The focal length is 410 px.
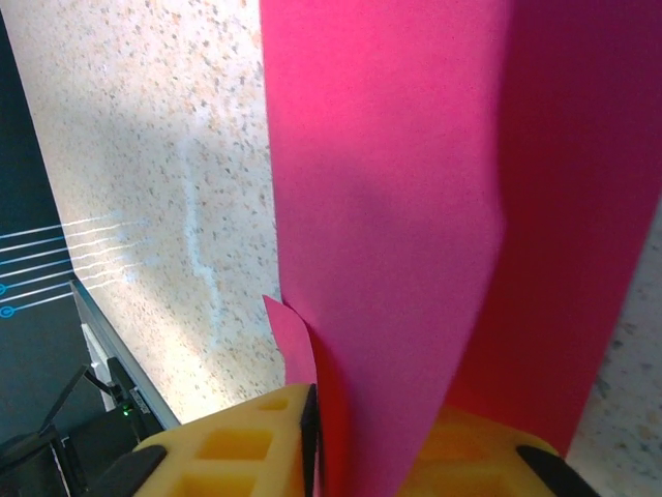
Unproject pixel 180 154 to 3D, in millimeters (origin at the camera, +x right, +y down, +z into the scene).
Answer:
(-67, -43, 178)

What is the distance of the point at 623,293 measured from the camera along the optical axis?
63mm

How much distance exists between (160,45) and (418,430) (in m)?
0.172

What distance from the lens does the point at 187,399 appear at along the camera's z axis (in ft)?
0.926

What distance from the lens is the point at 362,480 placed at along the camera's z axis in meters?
0.070

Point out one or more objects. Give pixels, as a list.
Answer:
- paper (414,207)

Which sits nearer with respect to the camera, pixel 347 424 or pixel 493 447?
pixel 493 447

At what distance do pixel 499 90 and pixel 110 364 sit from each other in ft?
1.708

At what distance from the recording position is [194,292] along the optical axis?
211 mm

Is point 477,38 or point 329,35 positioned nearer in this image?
point 477,38

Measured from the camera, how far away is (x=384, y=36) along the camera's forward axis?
0.265ft

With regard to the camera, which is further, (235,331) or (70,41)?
(70,41)

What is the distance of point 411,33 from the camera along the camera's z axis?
7.6 cm

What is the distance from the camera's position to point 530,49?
0.204 feet

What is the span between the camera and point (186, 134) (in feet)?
0.551

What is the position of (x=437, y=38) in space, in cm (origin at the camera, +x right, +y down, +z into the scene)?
(1.9, -3.9, 7.3)
